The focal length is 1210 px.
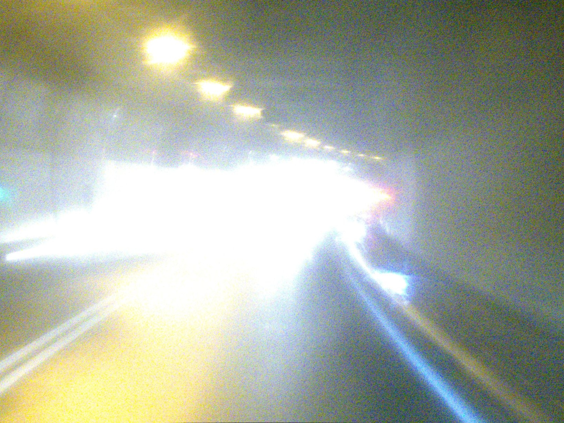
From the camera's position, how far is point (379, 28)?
25.9m

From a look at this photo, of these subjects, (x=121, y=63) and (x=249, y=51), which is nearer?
(x=249, y=51)

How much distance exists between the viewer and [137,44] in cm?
2857

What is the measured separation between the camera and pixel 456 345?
37.3ft

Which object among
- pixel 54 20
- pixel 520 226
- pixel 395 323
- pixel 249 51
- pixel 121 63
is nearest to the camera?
pixel 395 323

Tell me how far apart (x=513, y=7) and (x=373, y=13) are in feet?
29.6

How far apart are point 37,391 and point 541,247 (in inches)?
272

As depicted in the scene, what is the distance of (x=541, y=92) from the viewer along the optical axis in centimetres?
1410

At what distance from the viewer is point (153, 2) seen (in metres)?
21.3

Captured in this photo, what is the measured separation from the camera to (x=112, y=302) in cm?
1634

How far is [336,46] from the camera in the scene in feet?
96.8

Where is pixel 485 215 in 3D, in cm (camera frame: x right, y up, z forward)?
(300, -5, 1783)

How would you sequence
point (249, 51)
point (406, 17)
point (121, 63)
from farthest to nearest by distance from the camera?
point (121, 63), point (249, 51), point (406, 17)

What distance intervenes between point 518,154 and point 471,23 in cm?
311

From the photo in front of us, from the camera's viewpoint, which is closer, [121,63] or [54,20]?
[54,20]

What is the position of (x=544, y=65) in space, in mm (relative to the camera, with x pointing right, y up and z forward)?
(3009, 1663, 13895)

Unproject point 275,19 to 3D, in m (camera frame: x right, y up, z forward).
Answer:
(-0.12, 3.90, 24.69)

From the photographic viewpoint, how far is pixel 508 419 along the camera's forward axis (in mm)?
7379

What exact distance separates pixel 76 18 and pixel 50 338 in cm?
1352

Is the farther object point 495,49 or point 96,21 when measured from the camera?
point 96,21

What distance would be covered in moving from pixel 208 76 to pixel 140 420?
27751mm

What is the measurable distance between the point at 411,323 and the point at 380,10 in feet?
34.6

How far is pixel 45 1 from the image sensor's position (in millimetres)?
22040
